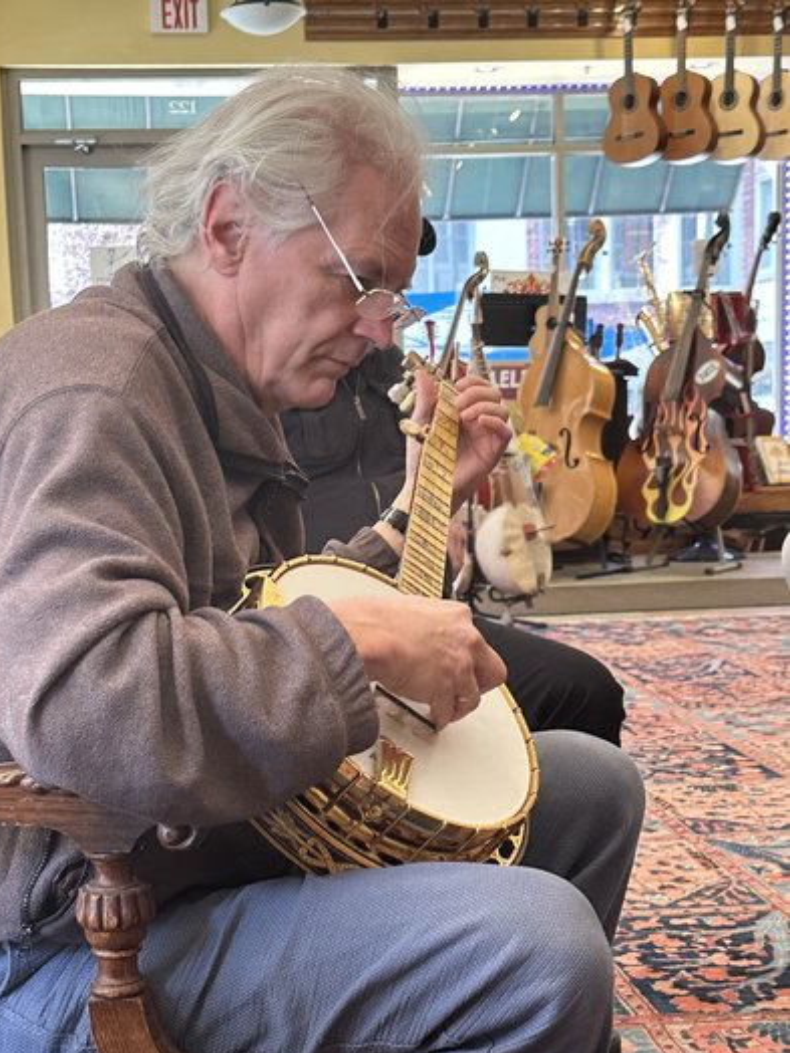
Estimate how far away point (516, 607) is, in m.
5.465
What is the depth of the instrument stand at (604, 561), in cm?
746.7
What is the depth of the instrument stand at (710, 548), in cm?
757.8
